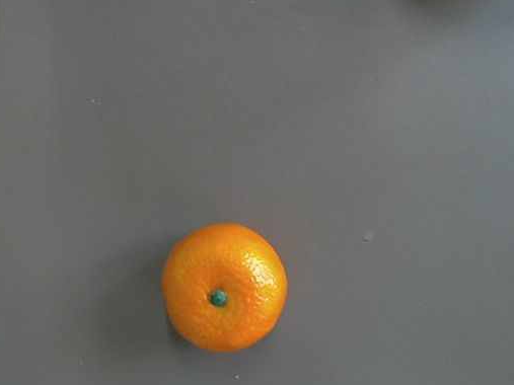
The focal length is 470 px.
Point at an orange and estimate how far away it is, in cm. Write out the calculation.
Pixel: (223, 287)
Edge pixels: (211, 225), (239, 348)
Apparent size = √((239 - 211)² + (348 - 225)²) = 126 px
Physical size ≈ 7.0 cm
Distance from the camera = focal length · physical size / apparent size = 470 · 7.0 / 126 = 26.1 cm
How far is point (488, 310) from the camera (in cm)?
29.1
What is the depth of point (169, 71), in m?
0.32
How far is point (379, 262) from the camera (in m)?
0.30
